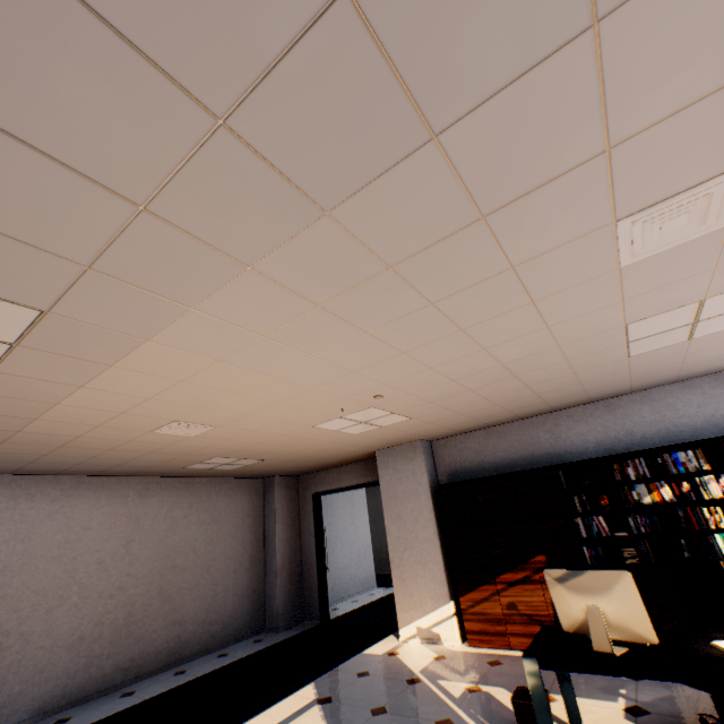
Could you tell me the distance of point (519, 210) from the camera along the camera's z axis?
1.64m

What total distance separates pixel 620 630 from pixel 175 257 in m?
3.71

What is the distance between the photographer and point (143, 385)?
2.88 m

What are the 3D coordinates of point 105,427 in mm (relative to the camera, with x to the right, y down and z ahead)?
(-2634, 669, 3721)

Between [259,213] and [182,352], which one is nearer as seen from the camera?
[259,213]

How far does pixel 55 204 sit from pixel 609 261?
266 cm

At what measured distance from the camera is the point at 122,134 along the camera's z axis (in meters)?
1.13

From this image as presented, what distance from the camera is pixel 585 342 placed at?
3174 millimetres

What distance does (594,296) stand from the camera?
8.04 ft

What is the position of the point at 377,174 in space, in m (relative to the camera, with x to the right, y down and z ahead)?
(0.06, -0.71, 1.38)

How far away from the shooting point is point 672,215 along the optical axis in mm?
1784

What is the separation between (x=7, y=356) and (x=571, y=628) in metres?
4.43

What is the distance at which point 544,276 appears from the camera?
215cm

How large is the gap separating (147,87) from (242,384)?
7.66 feet

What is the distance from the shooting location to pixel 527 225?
5.69 ft

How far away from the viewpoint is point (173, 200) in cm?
137

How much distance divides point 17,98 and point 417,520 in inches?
252

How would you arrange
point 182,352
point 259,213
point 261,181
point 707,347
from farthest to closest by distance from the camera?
point 707,347 → point 182,352 → point 259,213 → point 261,181

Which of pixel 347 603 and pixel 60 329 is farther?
pixel 347 603

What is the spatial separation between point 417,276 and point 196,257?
112 centimetres

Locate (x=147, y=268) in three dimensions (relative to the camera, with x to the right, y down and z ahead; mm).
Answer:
(-1001, -436, 1690)

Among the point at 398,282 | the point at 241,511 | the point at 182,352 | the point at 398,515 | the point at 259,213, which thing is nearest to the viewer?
the point at 259,213

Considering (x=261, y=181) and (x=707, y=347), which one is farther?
(x=707, y=347)
